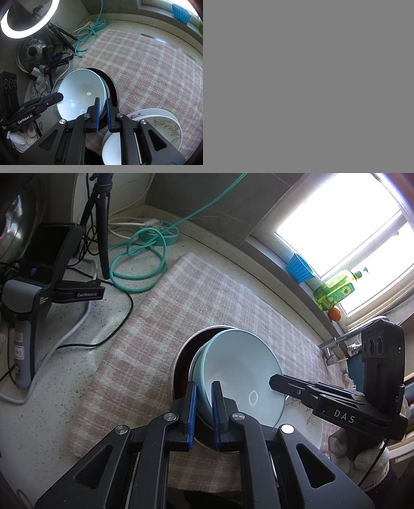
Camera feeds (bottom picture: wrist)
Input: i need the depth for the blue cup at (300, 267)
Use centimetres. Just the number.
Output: 41.8
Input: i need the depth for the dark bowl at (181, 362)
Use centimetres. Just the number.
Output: 14.4
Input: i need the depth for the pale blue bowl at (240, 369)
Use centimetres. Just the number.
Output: 17.9
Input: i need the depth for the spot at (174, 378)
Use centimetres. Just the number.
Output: 13.6
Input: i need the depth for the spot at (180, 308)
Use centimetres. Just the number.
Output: 25.4
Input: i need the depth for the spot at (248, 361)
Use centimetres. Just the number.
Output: 18.1
